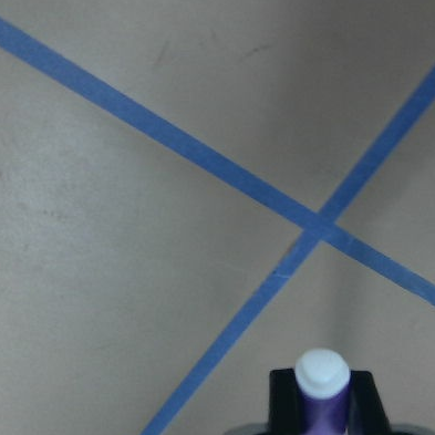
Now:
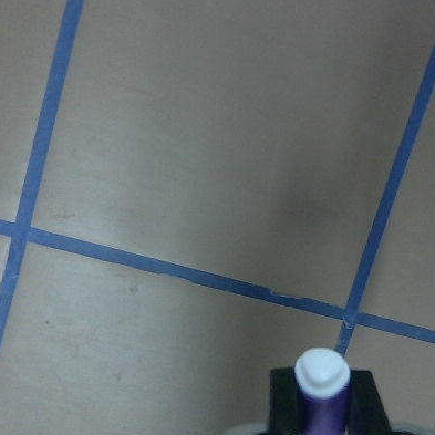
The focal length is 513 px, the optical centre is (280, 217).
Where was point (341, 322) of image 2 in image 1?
out of view
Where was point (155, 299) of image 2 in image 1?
[434, 343]
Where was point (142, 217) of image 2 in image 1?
out of view
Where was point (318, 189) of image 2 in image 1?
out of view
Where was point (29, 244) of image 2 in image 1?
[323, 244]
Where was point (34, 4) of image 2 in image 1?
out of view
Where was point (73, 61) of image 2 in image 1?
out of view
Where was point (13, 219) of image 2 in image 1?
[319, 210]
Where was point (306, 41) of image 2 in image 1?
out of view
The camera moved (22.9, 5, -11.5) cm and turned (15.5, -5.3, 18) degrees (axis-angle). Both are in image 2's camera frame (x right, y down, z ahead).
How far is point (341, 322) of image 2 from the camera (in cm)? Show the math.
In image 1: out of view, so can't triangulate
Depth by eye ~ 38.6 cm
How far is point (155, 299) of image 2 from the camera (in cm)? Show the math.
In image 1: (434, 343)
Lens distortion: small
With the camera's turn undone = (434, 343) rotated by (-15.5, 5.3, -18) degrees = (565, 438)
Parallax in x = 565 - 155 = 410 px
Pixels from centre = 565 - 280 = 285 px
Depth = (focal length * move right - pixels from centre * move ahead) / parallax = (513 * 22.9 - 285 * (-11.5)) / 410 = (11747.7 - (-3277.5)) / 410 = 15025.2 / 410 = 36.6 cm
